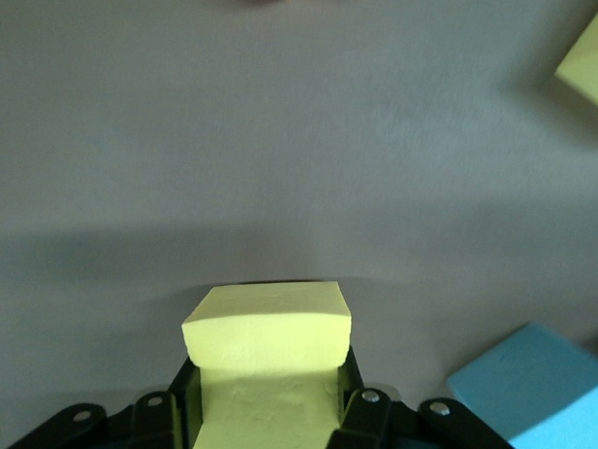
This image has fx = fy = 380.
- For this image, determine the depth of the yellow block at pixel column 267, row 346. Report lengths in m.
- From the viewpoint of this photo, the yellow block at pixel column 267, row 346 is 0.130 m away.
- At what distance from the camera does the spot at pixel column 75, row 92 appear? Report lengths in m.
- The camera sees the spot at pixel column 75, row 92 at a depth of 0.201 m.
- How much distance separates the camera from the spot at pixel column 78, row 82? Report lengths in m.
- The distance between the lens and the spot at pixel column 78, row 82 is 0.201 m.
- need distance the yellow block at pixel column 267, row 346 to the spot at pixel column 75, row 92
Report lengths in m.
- The real-world distance between the yellow block at pixel column 267, row 346 and the spot at pixel column 75, row 92 is approximately 0.174 m.
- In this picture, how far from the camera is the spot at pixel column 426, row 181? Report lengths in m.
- In this image, the depth of the spot at pixel column 426, row 181 is roughly 0.206 m.
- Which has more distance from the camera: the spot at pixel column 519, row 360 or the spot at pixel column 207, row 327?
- Checking the spot at pixel column 207, row 327 against the spot at pixel column 519, row 360, the farther from the camera turns out to be the spot at pixel column 519, row 360.
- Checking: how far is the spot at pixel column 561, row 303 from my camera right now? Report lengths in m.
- The scene depth at the spot at pixel column 561, row 303 is 0.214 m.
